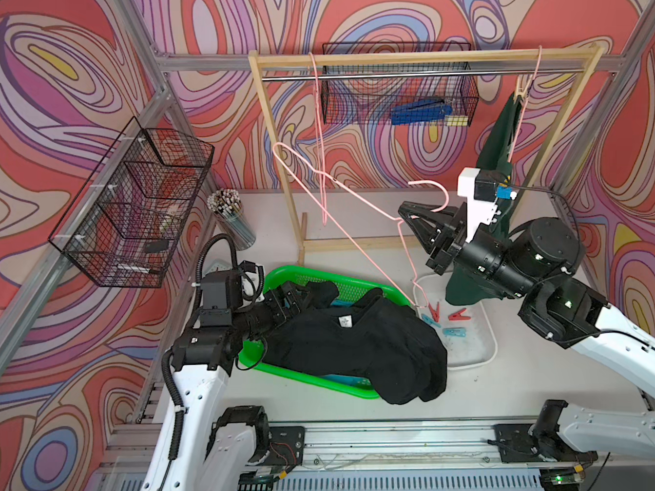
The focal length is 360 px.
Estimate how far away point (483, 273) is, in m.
0.48
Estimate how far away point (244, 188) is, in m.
1.25
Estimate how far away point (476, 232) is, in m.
0.48
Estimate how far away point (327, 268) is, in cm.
102.6
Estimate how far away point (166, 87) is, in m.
0.94
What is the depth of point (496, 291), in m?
0.50
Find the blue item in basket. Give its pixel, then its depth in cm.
(412, 112), 83.6 cm
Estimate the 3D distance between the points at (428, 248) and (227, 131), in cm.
84.1
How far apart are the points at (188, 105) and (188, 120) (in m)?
0.04
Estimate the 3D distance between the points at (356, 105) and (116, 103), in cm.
58.1
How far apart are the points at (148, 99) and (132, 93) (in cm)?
5.9
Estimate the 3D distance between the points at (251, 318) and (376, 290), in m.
0.33
